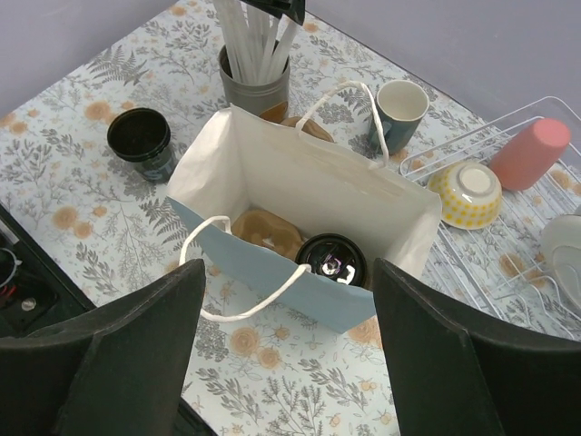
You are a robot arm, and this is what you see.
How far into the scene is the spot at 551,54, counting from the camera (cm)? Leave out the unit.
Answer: 55.2
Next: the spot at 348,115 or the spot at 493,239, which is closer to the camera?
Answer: spot at 493,239
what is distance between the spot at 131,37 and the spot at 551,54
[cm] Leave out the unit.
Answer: 78.2
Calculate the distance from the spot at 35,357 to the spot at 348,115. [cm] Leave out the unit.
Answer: 67.8
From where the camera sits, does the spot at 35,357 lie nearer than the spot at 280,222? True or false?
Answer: true
